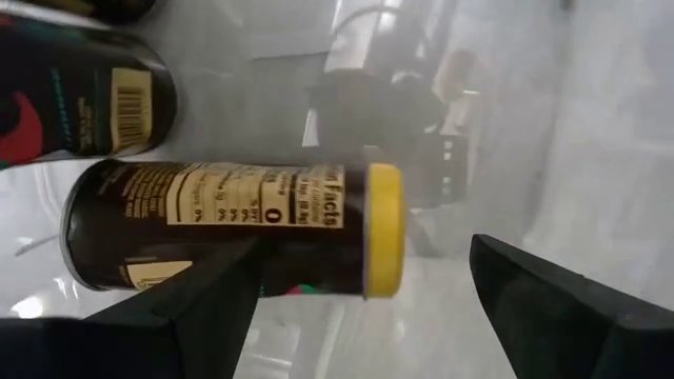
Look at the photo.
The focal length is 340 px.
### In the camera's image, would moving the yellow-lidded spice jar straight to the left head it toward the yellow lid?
No

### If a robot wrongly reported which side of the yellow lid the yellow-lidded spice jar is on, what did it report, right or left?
Right

